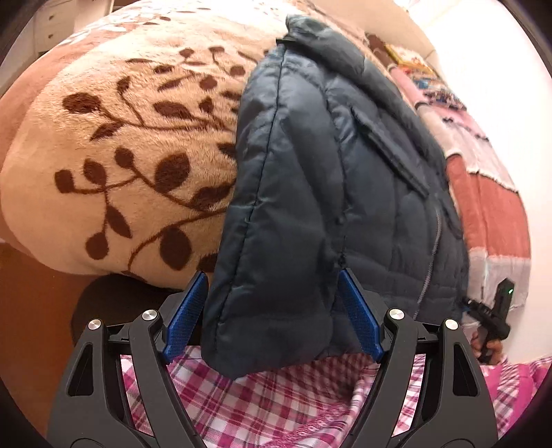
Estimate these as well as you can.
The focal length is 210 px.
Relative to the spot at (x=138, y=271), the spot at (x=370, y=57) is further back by 67.3 cm.
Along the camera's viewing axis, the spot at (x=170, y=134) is 11.4 cm out.
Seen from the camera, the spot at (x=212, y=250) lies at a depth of 12.2 cm.
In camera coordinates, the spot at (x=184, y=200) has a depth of 11.3 cm.
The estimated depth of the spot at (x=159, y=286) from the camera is 11.5 cm.
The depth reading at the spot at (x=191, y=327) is 8.4 cm.
